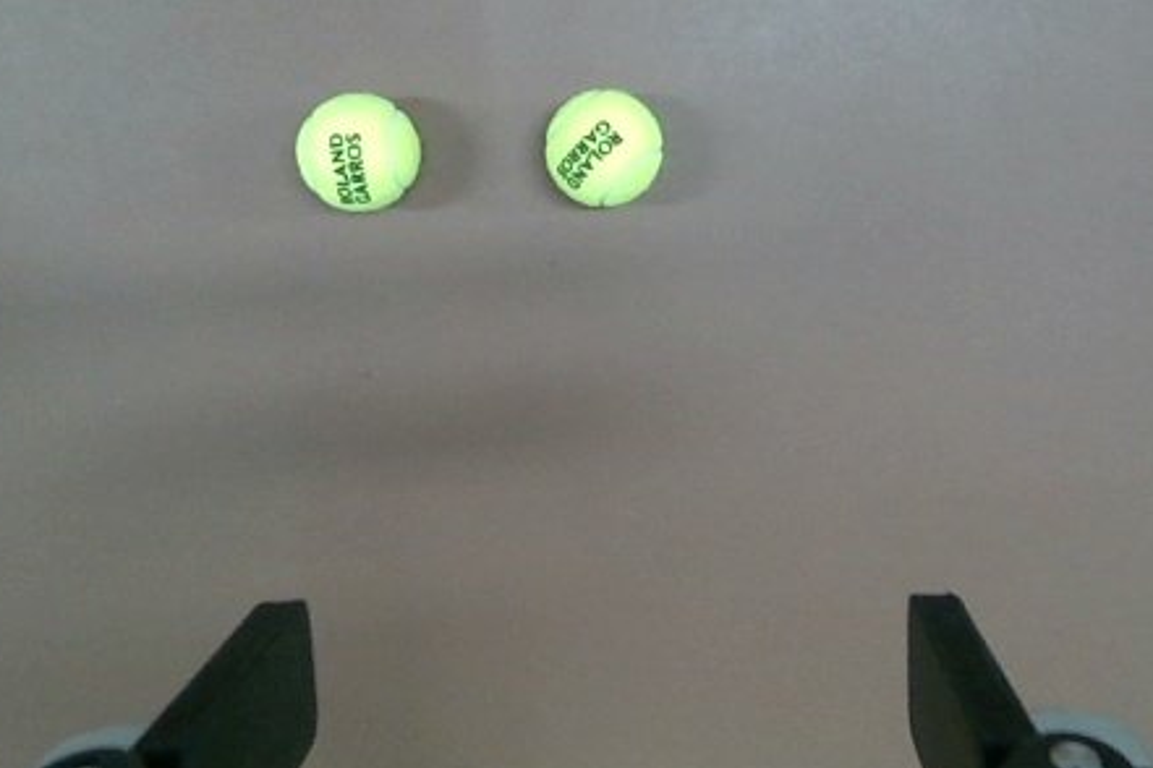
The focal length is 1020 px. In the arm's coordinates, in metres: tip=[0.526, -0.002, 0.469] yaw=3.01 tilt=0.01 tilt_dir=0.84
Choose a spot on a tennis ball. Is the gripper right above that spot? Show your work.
Tennis ball: at (605, 137)
Spot straight below the gripper: (658, 247)
Gap right in the image ≈ -0.028 m
Gap up in the image ≈ 0.071 m
Image right, in the arm's axes = (cos(yaw), sin(yaw)) = (cos(3.01), sin(3.01)) = (-0.991, 0.131)
Image up, in the arm's axes = (-sin(yaw), cos(yaw)) = (-0.131, -0.991)
Move = gap right × image right + gap up × image up = -0.028 × (-0.991, 0.131) + 0.071 × (-0.131, -0.991) = (0.018, -0.074) m
Target = tip + move = (0.526, -0.002) + (0.018, -0.074) = (0.544, -0.076) m
Length of the move = √(0.018² + (-0.074)²) = 0.076 m
Lined up (within 0.02 m)? 0.076 ≥ 0.02, so no
